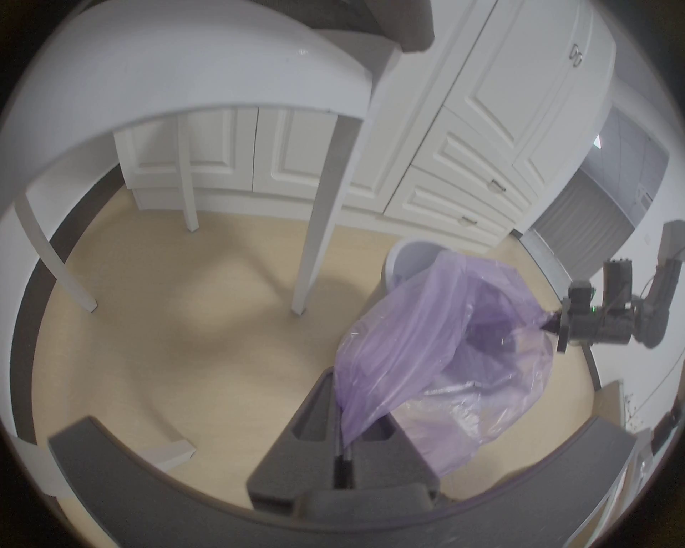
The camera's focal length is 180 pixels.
Query: What is the depth value of the spot at pixel (294, 238)?
Result: 50.8 centimetres.
Query: As seen in the photo, which lies farther from the camera: the spot at pixel (351, 213) or the spot at pixel (448, 238)?
Result: The spot at pixel (448, 238).
Query: Give me the depth of the spot at pixel (303, 153).
Result: 39.2 centimetres.
Query: what depth is the spot at pixel (390, 191) at
Result: 51.9 centimetres.
Query: Estimate the real-world distance between the spot at pixel (303, 153) and the spot at pixel (275, 205).
Result: 17.4 centimetres.
